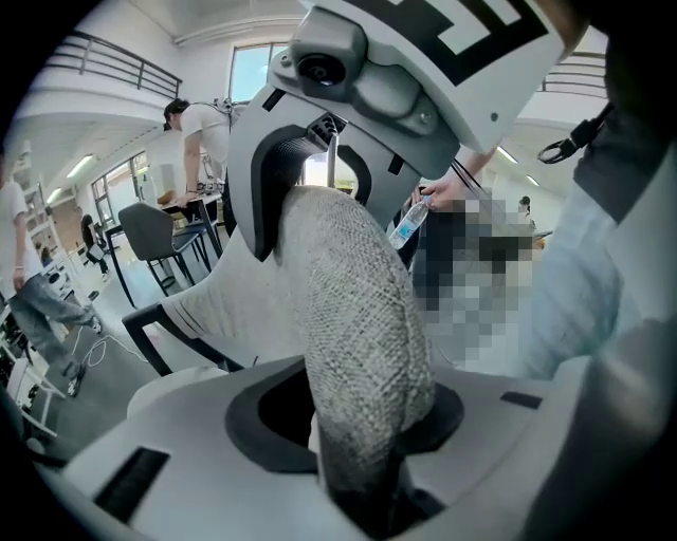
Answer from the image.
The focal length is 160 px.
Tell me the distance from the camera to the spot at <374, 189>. ~3.3 in
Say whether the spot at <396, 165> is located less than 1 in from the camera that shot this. no
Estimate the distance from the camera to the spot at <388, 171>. ~3.0 in
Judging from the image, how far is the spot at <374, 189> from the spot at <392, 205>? ~0.6 in
